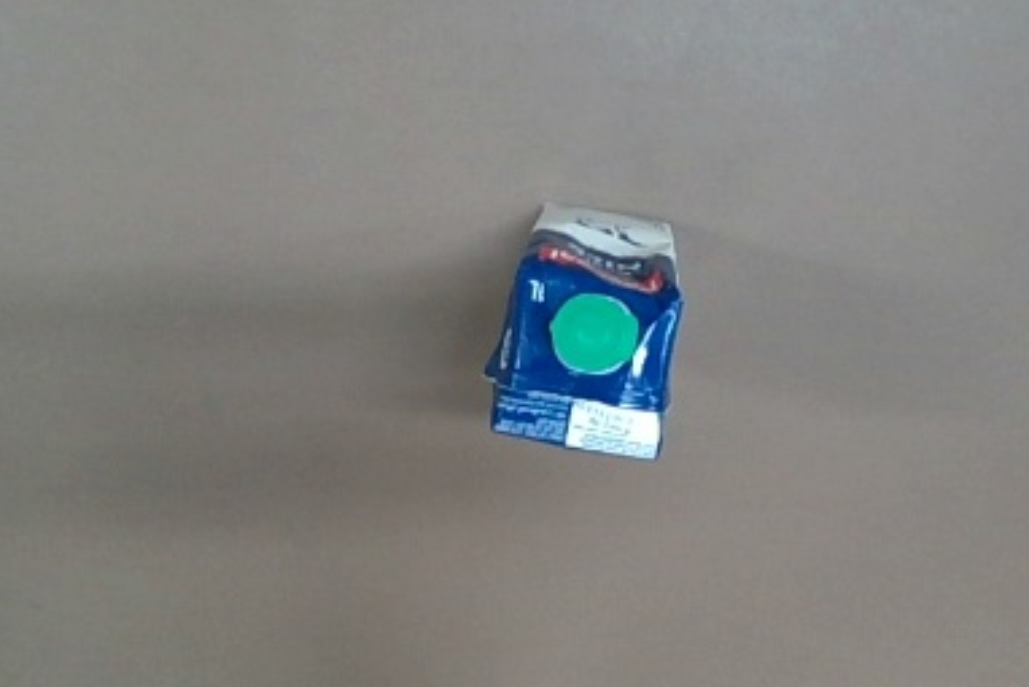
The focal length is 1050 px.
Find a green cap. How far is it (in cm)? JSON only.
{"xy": [593, 330], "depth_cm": 42.1}
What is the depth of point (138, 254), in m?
0.62
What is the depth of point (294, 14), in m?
0.59
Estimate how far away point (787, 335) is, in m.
0.63
